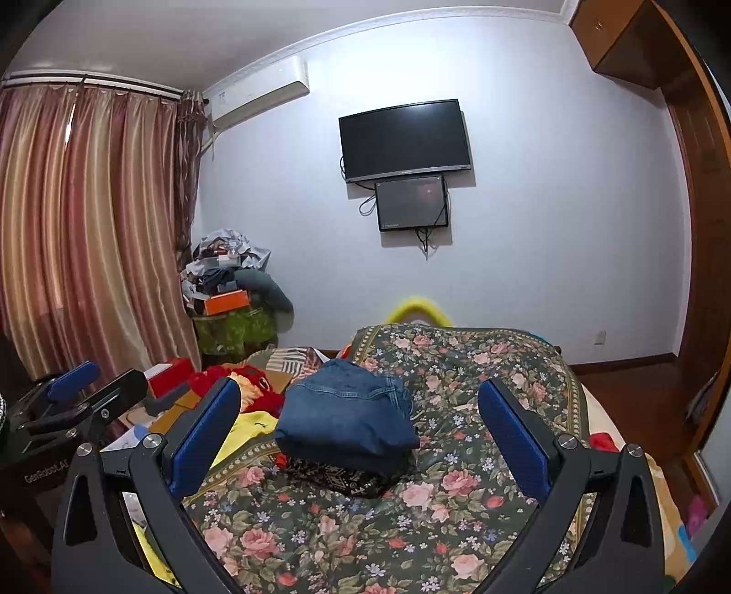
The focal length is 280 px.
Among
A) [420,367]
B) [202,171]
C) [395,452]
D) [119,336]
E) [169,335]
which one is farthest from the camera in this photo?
[202,171]

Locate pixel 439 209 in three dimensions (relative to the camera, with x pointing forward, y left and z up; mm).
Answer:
(1407, -445, 498)

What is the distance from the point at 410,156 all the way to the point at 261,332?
143.3 centimetres

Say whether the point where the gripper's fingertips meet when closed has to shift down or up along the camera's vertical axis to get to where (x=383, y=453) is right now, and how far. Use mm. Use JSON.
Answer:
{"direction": "down", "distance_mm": 206}

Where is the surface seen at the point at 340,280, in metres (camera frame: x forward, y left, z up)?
(1.785, 0.103, 0.140)

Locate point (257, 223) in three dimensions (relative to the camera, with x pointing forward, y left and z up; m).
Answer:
(1.873, 0.708, 0.567)

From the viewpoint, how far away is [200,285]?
1716 mm

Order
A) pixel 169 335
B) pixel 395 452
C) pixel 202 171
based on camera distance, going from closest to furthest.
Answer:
pixel 395 452, pixel 169 335, pixel 202 171

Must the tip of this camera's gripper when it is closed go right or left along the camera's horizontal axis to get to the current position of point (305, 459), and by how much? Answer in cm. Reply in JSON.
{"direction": "left", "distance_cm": 9.1}

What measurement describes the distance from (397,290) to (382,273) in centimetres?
13.6

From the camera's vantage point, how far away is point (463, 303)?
157.1cm

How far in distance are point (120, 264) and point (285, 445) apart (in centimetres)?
165.6

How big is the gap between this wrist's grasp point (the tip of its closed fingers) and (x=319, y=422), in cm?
35.3

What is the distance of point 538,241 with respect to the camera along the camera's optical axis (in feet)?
4.367

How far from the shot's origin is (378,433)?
0.416m

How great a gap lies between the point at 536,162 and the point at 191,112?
2.482m

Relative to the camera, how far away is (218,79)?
1568mm

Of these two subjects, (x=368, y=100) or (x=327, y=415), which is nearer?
(x=327, y=415)

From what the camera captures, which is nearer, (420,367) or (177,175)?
(420,367)

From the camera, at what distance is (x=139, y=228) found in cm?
137.8

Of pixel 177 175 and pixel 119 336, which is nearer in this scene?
pixel 119 336

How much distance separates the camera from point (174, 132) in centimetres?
154.9

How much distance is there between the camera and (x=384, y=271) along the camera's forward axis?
66.12 inches

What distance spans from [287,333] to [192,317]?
2.328ft

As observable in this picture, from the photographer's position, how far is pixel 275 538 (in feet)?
1.029

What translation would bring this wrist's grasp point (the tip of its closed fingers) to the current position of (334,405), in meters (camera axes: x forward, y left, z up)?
(0.357, 0.042, -0.152)

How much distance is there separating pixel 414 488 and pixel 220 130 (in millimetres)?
2504
